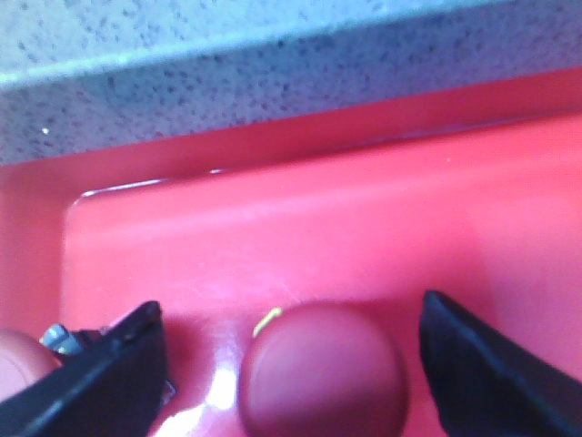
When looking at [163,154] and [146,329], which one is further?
[163,154]

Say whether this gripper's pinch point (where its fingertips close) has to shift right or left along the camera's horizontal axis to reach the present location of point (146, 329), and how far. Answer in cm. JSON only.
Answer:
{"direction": "left", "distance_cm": 3.4}

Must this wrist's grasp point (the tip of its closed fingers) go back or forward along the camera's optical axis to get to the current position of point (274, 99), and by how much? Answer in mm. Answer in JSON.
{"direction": "forward", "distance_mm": 22}

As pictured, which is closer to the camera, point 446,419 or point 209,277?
point 446,419

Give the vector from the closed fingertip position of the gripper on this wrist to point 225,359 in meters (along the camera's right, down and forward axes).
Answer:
(-0.028, 0.027, 0.059)

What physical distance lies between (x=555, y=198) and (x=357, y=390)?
13.4 centimetres

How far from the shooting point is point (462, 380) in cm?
9.4

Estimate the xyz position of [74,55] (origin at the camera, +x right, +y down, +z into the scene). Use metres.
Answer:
(-0.056, -0.039, 0.114)

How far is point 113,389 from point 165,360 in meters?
0.03

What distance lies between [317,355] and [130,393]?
1.61 inches

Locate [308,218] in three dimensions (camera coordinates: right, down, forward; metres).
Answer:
(0.006, 0.004, 0.191)

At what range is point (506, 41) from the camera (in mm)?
126

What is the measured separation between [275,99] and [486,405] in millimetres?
99

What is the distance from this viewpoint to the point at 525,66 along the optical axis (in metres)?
0.14

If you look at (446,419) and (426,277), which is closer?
(446,419)

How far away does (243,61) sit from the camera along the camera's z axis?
0.388 ft

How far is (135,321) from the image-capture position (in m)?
0.10

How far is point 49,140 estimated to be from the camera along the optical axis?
145 millimetres

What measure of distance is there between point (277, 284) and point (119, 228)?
0.247 ft

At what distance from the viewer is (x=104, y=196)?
0.666 ft

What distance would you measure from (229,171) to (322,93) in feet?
0.24

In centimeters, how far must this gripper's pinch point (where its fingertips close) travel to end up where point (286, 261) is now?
6.9

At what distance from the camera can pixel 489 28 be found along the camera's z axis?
0.12m

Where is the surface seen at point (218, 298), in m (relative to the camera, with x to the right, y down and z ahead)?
(-0.031, 0.037, 0.184)

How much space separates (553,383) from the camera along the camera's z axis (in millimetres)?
74
